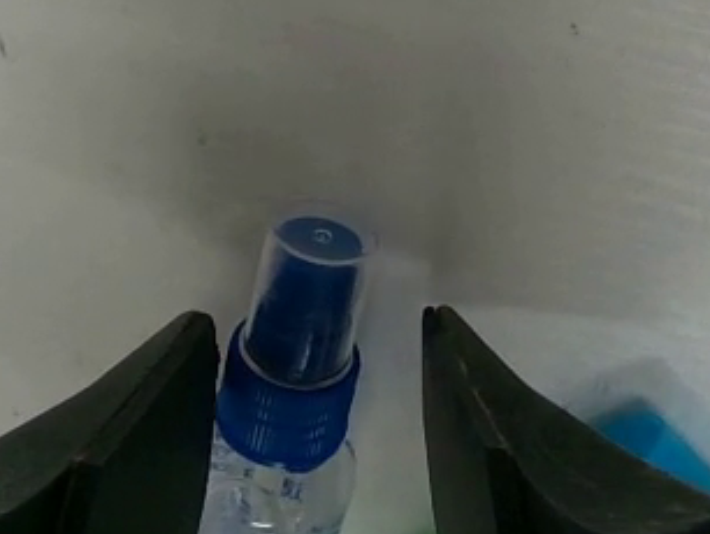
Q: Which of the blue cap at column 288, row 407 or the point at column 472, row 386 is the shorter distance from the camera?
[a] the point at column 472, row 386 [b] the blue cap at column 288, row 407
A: [a] the point at column 472, row 386
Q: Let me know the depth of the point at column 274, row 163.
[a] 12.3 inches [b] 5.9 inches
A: [b] 5.9 inches
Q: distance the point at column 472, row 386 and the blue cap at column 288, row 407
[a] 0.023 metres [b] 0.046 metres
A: [b] 0.046 metres
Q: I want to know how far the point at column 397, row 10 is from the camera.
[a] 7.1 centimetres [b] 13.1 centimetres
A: [b] 13.1 centimetres
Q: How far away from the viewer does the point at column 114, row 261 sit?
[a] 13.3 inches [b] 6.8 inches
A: [b] 6.8 inches
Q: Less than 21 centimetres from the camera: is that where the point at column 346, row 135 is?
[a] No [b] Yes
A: [b] Yes
